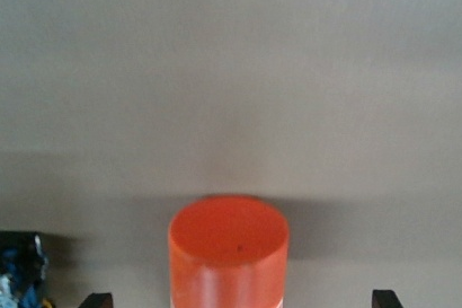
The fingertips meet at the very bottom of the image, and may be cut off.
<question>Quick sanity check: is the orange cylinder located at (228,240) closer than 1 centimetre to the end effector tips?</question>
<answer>No.</answer>
